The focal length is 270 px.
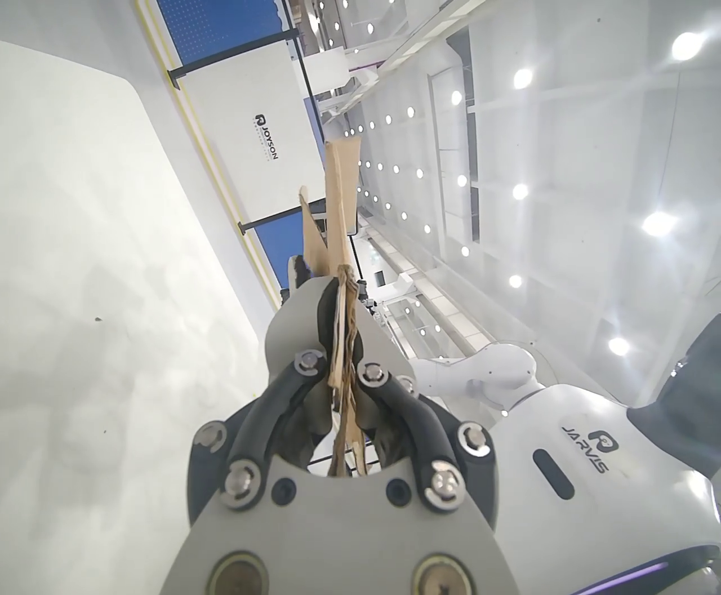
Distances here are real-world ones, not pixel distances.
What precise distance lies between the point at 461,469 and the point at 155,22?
3457 millimetres

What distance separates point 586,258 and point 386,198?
5159mm

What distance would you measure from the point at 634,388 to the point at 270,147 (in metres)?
5.52

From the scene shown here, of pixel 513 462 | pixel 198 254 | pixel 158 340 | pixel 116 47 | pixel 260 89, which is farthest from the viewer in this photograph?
pixel 260 89

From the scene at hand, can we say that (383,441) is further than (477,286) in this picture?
No

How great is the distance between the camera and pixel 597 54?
260.4cm

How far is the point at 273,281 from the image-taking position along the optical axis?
3285 millimetres

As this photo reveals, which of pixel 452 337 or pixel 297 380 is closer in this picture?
pixel 297 380

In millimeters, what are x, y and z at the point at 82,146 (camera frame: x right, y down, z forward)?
(-302, -179, 285)

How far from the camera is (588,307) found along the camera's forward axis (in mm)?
3736

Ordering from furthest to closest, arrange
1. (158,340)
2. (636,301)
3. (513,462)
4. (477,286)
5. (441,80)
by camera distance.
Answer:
(477,286)
(441,80)
(636,301)
(513,462)
(158,340)

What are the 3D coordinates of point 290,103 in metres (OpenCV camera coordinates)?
(-0.511, -1.873, 2.473)

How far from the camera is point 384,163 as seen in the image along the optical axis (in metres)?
7.21

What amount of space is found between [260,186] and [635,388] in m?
5.47

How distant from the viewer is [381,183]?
7.61m

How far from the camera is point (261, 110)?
8.048ft

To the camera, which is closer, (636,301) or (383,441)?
(383,441)

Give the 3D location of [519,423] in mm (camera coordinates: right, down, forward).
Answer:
(286, 198, 428)

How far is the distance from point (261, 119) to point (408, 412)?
3.09m

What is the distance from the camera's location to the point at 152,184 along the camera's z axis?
0.42 metres

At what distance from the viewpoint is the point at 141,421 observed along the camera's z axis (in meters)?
0.27

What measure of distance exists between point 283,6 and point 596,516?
3428mm

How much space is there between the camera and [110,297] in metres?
0.28
